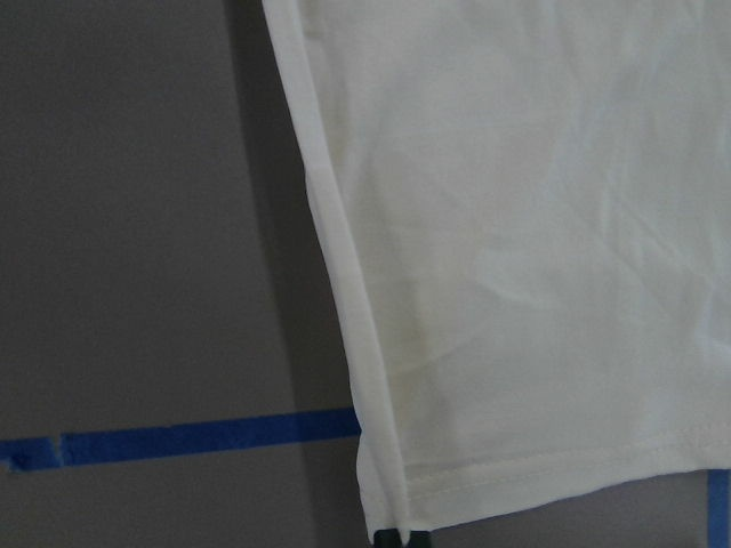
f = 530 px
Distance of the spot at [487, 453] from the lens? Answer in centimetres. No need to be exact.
19
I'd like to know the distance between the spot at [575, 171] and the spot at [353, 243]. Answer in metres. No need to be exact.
0.09
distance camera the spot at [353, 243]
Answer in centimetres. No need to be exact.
18
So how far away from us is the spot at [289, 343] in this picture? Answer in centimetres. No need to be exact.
18
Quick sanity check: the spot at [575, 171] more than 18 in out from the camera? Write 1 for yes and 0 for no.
0
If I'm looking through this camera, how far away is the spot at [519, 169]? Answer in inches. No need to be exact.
7
